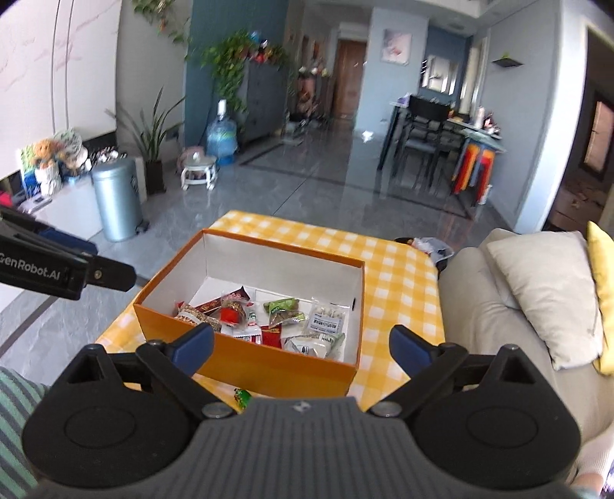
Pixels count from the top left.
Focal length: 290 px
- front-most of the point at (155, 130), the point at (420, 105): the point at (155, 130)
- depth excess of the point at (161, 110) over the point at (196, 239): 1.29 m
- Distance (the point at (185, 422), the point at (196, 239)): 0.45 m
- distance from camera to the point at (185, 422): 0.05 m
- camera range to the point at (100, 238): 1.26 m
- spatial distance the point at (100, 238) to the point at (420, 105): 2.69 m
